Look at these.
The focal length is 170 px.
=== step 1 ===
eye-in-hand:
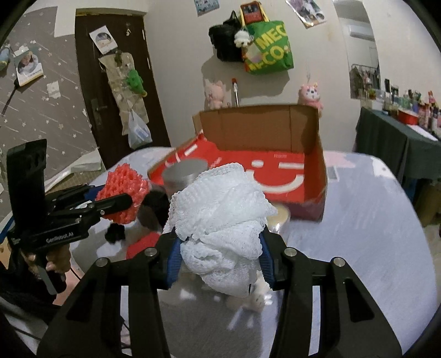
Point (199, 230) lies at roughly 3.3 inches from the camera.
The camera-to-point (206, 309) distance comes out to 6.0 inches.
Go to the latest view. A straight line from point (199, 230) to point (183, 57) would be 64.1 inches long.
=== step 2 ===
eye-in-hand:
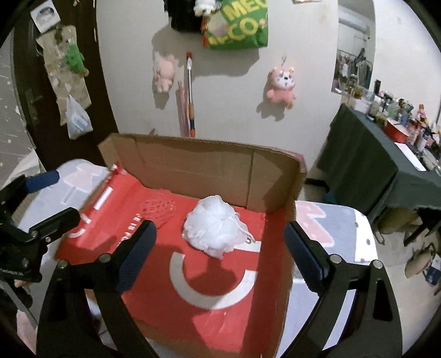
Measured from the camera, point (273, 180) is 10.1 inches away.
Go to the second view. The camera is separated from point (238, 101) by 41.1 inches.
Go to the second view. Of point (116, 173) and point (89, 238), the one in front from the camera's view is point (89, 238).
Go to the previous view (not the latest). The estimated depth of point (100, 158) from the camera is 41.1 inches.
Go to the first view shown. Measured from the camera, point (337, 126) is 40.9 inches away.
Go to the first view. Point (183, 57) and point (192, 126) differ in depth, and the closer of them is point (183, 57).
